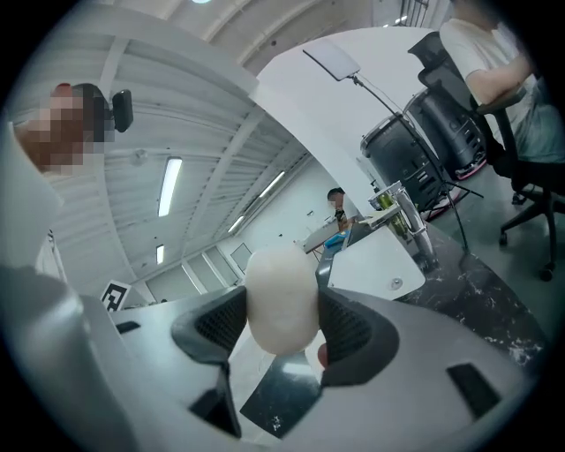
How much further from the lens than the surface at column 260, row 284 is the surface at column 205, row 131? 1.48 m
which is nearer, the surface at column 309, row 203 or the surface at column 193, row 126 the surface at column 193, row 126
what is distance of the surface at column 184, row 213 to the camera 2.88 m
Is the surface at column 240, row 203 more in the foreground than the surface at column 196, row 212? nope
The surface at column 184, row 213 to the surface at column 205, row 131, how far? 2.11 m
